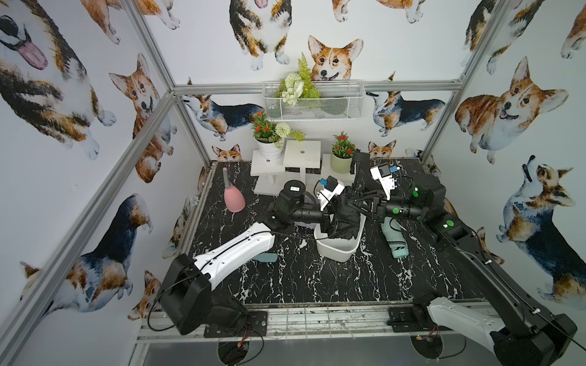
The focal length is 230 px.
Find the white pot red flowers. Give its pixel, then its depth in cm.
(269, 139), 90.5 cm
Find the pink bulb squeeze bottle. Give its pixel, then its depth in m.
(235, 201), 0.998 m
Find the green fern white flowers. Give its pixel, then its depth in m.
(294, 87), 0.807 m
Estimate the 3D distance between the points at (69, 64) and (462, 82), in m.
1.26
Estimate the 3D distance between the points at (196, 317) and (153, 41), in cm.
90.4
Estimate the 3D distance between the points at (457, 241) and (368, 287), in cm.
44.3
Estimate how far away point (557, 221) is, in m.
0.63
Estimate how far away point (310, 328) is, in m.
0.74
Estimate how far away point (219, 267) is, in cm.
45.2
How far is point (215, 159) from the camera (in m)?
1.27
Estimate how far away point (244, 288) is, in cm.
83.0
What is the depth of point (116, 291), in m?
0.66
